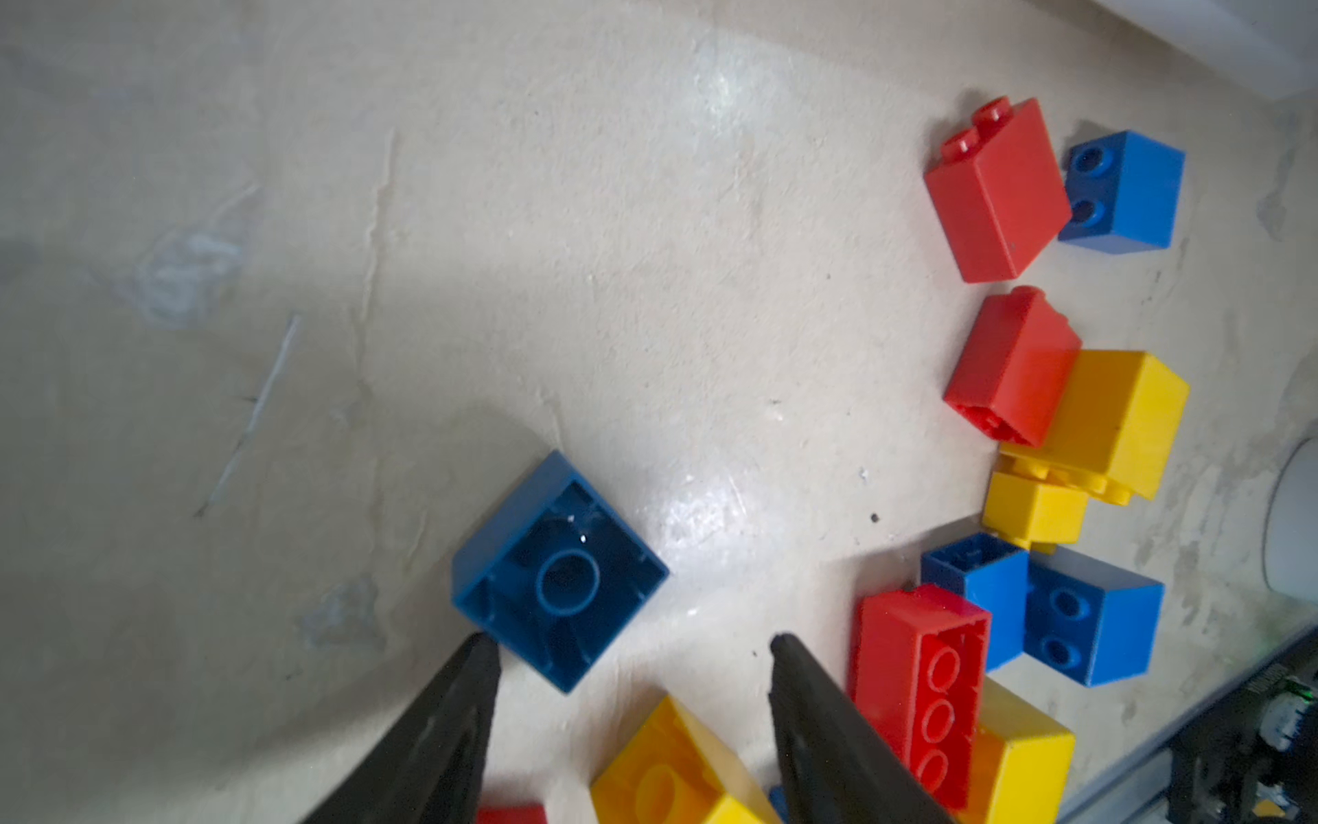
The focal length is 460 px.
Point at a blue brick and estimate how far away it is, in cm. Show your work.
Position in the image: (1091, 605)
Edges: (1076, 680), (1099, 560)
Size in the image = √((1099 − 1076)² + (680 − 560)²) = 122 px
Real size ≈ 4.2 cm
Depth = focal length × real size ÷ size in the image = 460 × 4.2 ÷ 122 = 15.8 cm
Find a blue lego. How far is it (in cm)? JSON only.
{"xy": [556, 573], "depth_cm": 10.0}
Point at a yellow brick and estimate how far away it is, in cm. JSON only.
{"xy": [1105, 453], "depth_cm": 14.6}
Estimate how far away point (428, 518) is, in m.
0.104
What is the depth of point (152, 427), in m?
0.085
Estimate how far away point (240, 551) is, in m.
0.093
